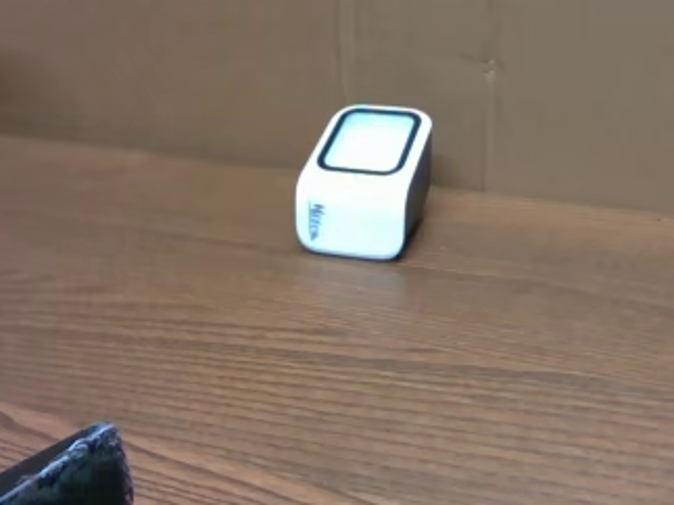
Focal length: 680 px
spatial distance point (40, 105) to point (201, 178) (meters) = 0.29
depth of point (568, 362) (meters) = 0.40
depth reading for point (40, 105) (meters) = 0.88
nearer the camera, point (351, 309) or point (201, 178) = point (351, 309)
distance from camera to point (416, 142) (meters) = 0.54
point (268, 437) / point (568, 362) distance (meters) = 0.18
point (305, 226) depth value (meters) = 0.54
